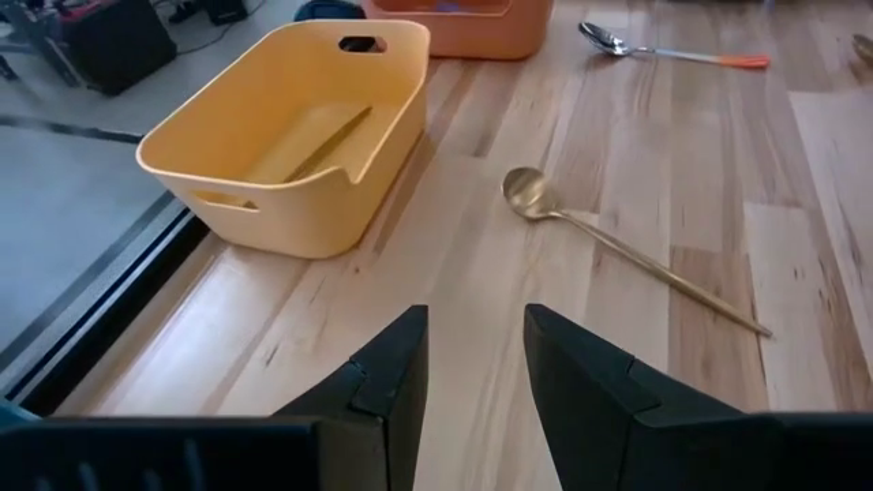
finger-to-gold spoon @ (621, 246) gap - 0.199 meters
